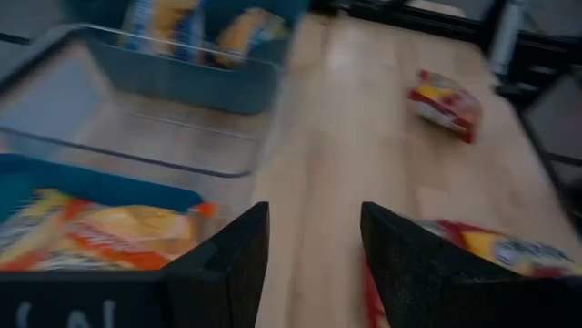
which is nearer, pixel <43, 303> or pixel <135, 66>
pixel <43, 303>
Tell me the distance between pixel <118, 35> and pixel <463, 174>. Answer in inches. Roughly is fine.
18 inches
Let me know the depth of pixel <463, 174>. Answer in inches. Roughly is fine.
15 inches
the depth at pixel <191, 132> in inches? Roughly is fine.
14 inches
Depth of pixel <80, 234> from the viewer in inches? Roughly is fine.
7 inches
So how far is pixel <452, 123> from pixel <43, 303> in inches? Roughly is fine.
18 inches
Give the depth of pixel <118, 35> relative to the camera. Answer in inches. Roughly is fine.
12 inches
